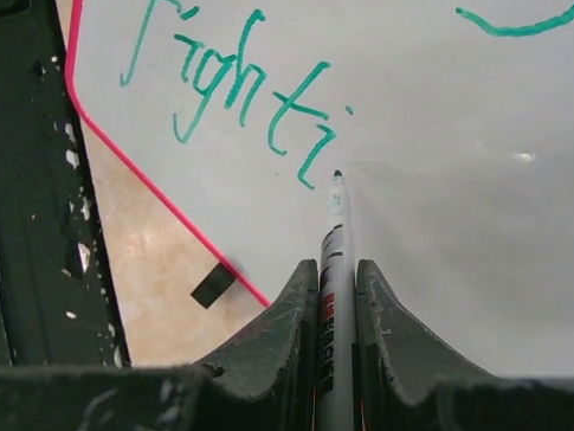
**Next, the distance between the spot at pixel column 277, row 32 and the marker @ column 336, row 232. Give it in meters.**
0.089

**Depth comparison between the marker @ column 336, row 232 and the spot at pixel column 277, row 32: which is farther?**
spot at pixel column 277, row 32

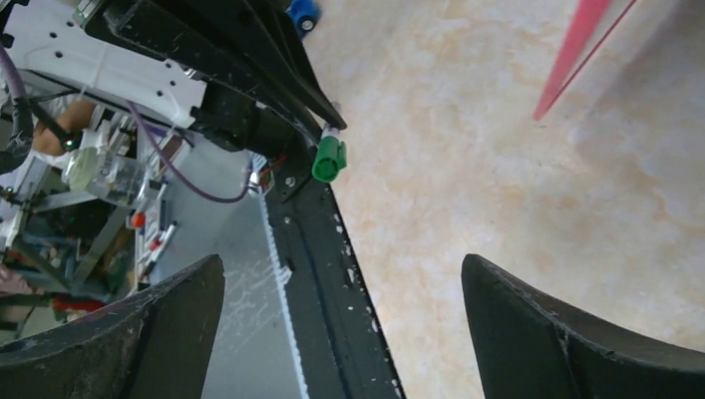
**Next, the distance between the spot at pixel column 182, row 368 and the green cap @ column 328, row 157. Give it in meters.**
0.107

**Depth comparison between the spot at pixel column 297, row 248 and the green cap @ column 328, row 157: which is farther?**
spot at pixel column 297, row 248

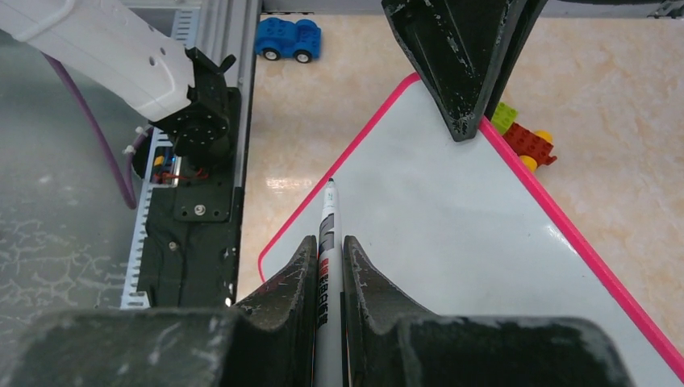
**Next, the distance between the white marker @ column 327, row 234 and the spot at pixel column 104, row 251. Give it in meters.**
0.401

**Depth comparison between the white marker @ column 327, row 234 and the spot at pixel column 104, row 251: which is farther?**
spot at pixel column 104, row 251

